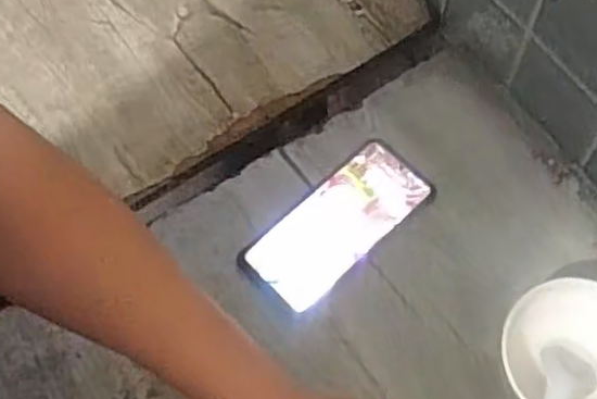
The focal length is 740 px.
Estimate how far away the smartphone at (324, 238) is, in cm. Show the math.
Edges: (268, 290), (404, 161)
Real span across the view ~ 15.7 cm
Span in pixels = sqrt((404 - 268)**2 + (290 - 161)**2) = 187 px
Distance = focal length * real span / span in pixels = 740 * 15.7 / 187 = 62.1 cm
